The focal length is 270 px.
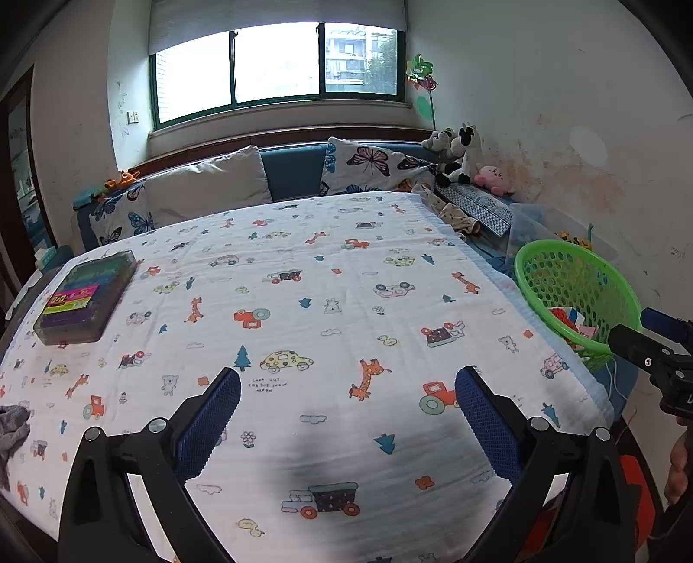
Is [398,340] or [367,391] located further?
[398,340]

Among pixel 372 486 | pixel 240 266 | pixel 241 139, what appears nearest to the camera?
pixel 372 486

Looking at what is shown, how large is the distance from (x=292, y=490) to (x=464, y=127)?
153.8 centimetres

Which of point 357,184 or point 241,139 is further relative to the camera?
point 241,139

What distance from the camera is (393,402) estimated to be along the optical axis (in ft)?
0.717

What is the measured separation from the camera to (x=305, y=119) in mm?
1625

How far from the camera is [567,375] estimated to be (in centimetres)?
21.7

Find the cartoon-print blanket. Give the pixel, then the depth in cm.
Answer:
(329, 277), 36.2 cm

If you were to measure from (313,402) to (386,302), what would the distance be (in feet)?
0.506

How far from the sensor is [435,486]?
155 millimetres

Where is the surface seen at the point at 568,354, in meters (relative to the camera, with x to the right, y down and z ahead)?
(0.273, 0.074, 0.237)

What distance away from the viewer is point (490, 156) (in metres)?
1.157

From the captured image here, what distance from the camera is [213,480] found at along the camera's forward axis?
0.507ft

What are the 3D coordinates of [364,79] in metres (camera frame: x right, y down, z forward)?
(0.155, -1.746, 1.638)

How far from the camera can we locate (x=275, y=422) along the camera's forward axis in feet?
0.666

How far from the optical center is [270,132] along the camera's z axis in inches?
53.07

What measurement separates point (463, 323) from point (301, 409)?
8.06 inches

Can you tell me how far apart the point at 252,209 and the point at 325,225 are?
8.54 inches
